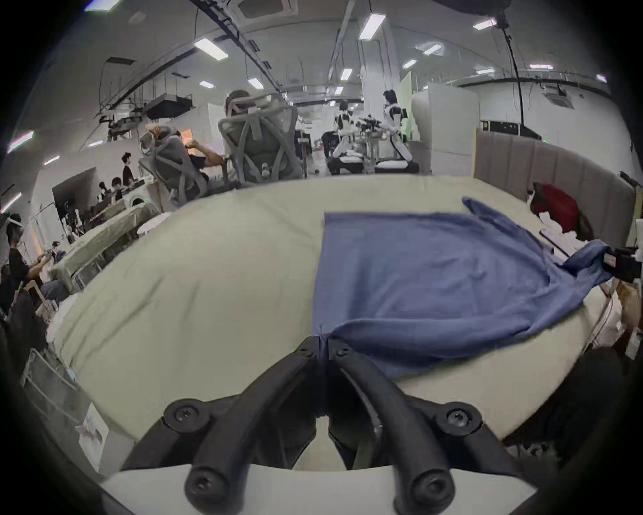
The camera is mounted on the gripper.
### Let me know whether the point at (390, 152) is farther from the camera than 2000 millimeters. True or false?
True.

### Hey, which is nearer the camera, the point at (319, 127) or the point at (240, 293)?
point at (240, 293)

### depth from camera for the point at (408, 121)
(in mm)
2504

### What's the distance from my viewpoint to the point at (272, 236)? (in mm)
430

### In this image, is the point at (470, 183) over 1300 millimeters away from the camera? True or false?
False.

### For this image, determine the depth of the point at (444, 278). (in mm)
251

